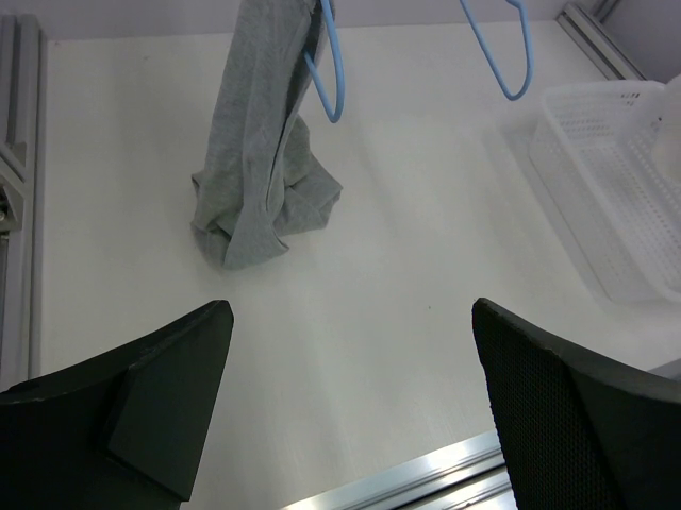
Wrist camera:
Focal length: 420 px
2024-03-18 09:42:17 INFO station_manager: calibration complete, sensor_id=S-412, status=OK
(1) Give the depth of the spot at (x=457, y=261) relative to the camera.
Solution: Maybe 22.1 inches.
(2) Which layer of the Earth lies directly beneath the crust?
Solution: The mantle
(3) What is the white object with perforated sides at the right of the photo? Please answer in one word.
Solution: Basket
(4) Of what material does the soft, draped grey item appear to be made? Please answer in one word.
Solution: Fabric
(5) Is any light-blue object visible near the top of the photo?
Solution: Yes, light-blue looped parts are visible near the top.
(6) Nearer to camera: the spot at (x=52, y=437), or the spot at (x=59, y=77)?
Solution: The spot at (x=52, y=437), I think.
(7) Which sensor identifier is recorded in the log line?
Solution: S-412
